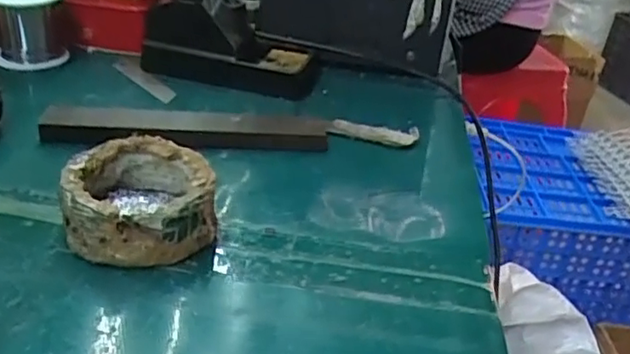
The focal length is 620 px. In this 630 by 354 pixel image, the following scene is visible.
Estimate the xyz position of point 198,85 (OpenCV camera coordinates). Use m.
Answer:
(-0.102, -0.081, 0.550)

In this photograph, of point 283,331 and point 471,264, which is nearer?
point 283,331

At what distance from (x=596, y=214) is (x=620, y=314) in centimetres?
19.1

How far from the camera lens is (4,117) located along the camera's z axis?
44.8cm

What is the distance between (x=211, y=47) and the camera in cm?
54.7

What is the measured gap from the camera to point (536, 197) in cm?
107.5

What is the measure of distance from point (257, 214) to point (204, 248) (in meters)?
0.052

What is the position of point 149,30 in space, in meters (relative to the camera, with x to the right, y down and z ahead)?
(-0.148, -0.131, 0.558)

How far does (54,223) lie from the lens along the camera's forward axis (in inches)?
14.46

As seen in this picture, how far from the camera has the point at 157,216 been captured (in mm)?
332

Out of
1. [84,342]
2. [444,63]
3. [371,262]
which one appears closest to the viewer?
[84,342]

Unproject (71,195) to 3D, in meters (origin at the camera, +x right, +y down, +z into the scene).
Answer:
(-0.131, 0.010, 0.335)

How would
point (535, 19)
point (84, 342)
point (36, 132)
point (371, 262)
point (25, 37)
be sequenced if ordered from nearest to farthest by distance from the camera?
point (84, 342) → point (371, 262) → point (36, 132) → point (25, 37) → point (535, 19)

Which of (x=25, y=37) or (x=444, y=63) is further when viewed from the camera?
(x=444, y=63)

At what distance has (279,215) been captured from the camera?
0.406 m

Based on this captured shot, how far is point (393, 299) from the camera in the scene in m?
0.344

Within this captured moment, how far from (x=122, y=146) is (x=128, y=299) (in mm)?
100

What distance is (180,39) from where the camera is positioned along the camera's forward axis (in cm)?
55.8

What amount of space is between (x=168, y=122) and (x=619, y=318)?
937 millimetres

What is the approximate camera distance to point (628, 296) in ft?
3.503

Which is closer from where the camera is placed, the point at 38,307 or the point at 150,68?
the point at 38,307

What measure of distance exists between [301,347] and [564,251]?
0.837 metres

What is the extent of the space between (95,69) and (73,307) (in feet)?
0.989
